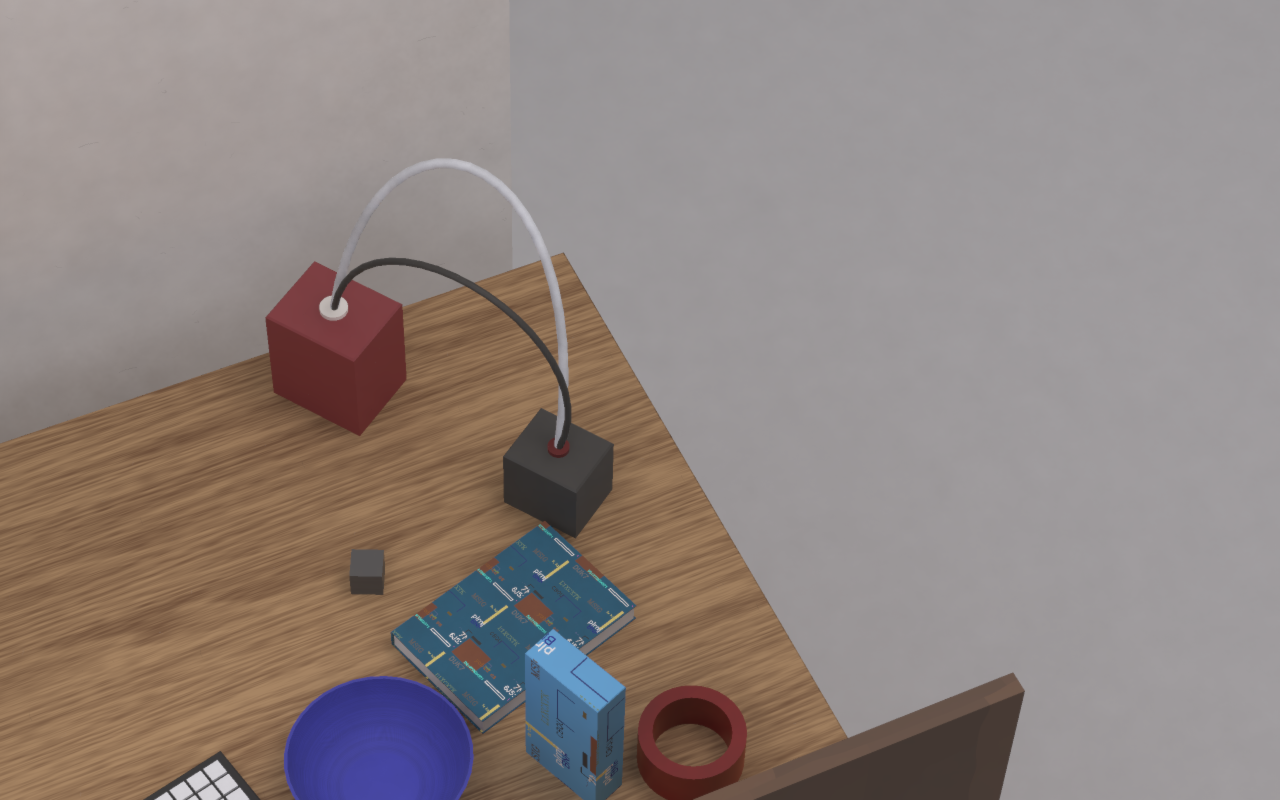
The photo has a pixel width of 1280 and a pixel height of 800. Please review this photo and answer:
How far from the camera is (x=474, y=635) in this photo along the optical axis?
9.860 ft

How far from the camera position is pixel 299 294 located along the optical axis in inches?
123.03

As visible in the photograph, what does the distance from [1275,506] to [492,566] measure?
130.4 cm

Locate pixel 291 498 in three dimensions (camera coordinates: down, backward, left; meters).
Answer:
(0.100, -3.128, 0.356)

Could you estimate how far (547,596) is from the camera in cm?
303.5

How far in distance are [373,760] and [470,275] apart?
0.807 meters

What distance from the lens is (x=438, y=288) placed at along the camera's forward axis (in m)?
3.569

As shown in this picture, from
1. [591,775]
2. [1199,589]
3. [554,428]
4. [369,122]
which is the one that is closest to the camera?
[591,775]

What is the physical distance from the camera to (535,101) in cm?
433.1

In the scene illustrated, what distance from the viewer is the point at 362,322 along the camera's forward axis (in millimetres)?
3105

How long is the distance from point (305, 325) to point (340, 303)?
0.043m

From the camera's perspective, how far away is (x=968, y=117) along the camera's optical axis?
4.333 metres

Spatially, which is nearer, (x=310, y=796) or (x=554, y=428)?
(x=310, y=796)

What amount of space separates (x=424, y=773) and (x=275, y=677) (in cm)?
18.6

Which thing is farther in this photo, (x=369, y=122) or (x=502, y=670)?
(x=369, y=122)

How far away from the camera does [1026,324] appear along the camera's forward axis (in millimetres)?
4107

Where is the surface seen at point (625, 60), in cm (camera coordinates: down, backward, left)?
(-48.5, -438.3, 2.1)
